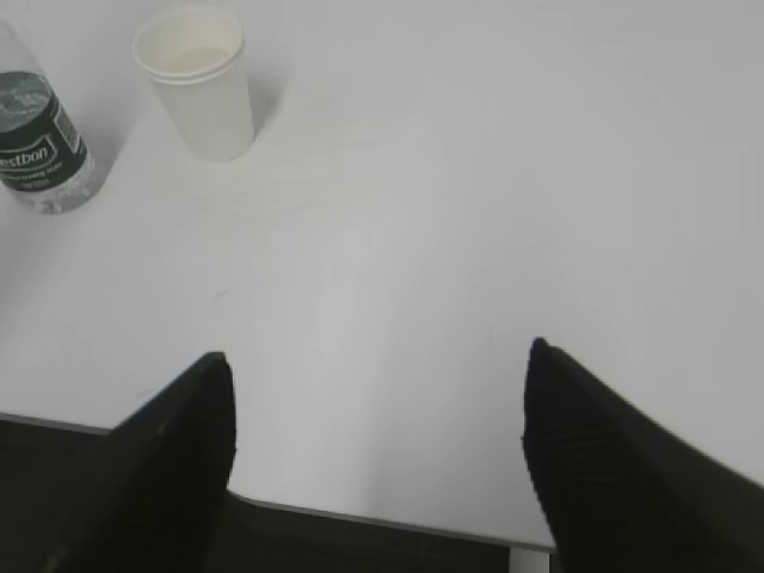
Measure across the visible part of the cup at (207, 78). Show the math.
True size ≈ 6.5 cm
Edges: (163, 105), (243, 57)
Size in pixels = √((243 − 163)² + (105 − 57)²) = 93 px
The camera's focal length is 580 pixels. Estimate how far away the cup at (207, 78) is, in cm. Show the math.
Depth = focal length × true size ÷ size in pixels = 580 × 6.5 ÷ 93 = 40.5 cm
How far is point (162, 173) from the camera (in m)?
0.454
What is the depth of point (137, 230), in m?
0.424
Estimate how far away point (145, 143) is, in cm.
47.2
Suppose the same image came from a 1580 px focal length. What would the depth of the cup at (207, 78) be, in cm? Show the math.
Depth = focal length × true size ÷ size in pixels = 1580 × 6.5 ÷ 93 = 110.4 cm
